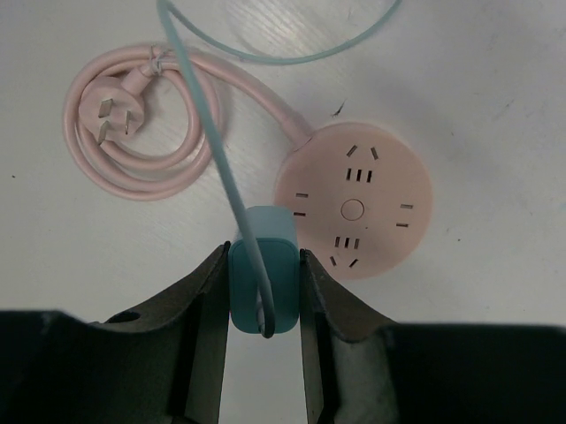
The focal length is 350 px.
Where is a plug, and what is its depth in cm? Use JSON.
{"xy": [112, 106], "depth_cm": 21.0}
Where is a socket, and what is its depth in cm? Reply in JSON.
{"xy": [356, 189], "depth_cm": 21.3}
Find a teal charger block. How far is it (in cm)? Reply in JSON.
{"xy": [271, 223], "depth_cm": 14.9}
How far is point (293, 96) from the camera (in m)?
0.222
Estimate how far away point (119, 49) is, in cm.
20.8
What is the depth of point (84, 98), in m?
0.208
